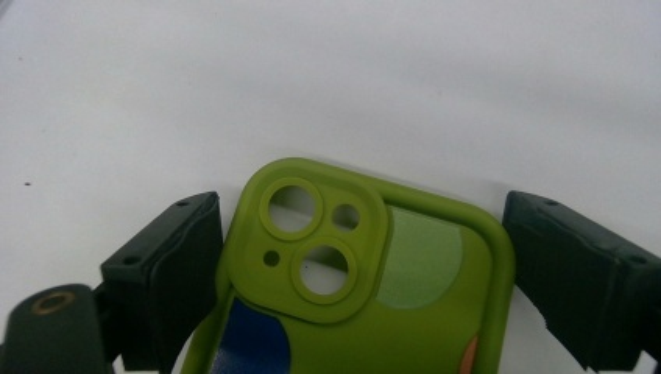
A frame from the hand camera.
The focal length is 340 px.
Operator: Judging from the image, how far is pixel (568, 94) from the case at (435, 264) (centimetres)? Just the number. It may not be in the frame, in which case answer "can't see it".
Robot: 7.7
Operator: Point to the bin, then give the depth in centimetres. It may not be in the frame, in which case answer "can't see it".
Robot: can't see it
Operator: Work out how far pixel (470, 359) is from the camera's viewpoint. Give it in centimetres. Just the number.
Robot: 7.6
